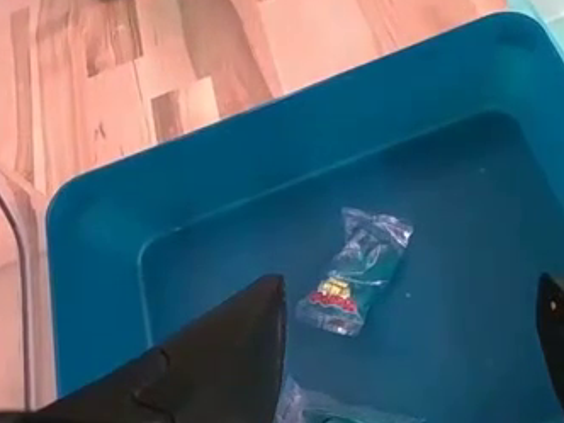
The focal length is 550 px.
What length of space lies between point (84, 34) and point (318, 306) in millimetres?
286

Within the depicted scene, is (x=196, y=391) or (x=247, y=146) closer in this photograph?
(x=196, y=391)

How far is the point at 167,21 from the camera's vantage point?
41.4cm

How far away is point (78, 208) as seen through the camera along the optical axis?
297mm

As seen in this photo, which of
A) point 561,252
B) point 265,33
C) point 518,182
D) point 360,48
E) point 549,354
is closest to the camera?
point 549,354

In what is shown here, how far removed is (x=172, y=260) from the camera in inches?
13.00

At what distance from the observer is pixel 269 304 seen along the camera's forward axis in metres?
0.093

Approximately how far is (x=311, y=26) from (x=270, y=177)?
0.121 metres

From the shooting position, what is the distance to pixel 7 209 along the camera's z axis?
260 mm

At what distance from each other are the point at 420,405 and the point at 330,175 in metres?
0.134

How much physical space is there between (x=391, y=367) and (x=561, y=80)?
158mm

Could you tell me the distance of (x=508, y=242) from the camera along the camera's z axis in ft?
0.884

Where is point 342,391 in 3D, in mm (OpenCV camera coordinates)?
(30, 88, 271)

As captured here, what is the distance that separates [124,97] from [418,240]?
23.0 centimetres

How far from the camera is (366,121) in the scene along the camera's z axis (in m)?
0.291

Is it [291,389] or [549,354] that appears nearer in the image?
[549,354]

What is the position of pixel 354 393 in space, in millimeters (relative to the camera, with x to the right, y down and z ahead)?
(36, 89, 268)

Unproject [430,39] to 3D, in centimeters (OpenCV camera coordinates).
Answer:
(7.1, -8.2, 25.3)

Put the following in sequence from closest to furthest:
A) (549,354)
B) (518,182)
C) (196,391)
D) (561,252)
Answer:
(196,391) < (549,354) < (561,252) < (518,182)

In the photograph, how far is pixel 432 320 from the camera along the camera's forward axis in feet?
0.882

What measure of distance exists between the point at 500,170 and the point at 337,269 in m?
0.103

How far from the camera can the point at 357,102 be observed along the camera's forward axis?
27.9cm

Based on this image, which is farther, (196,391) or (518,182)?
(518,182)
